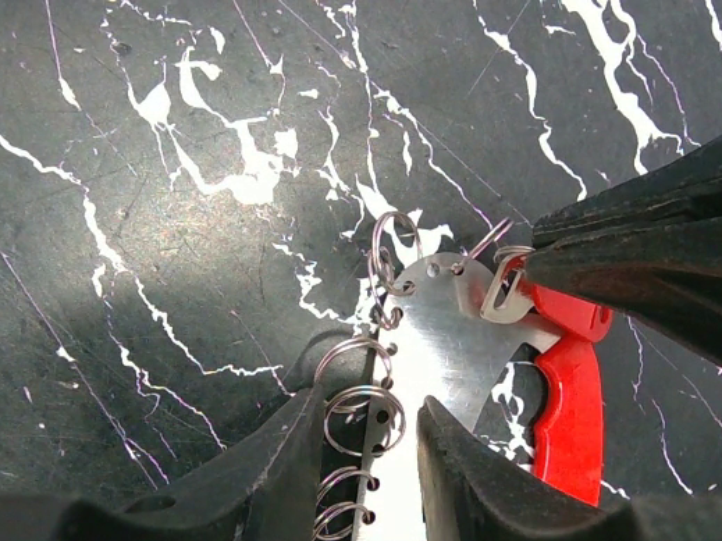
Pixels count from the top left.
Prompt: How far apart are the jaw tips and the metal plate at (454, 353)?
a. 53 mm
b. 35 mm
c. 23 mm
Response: b.

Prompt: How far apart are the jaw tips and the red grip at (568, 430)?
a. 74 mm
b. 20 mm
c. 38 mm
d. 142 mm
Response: a.

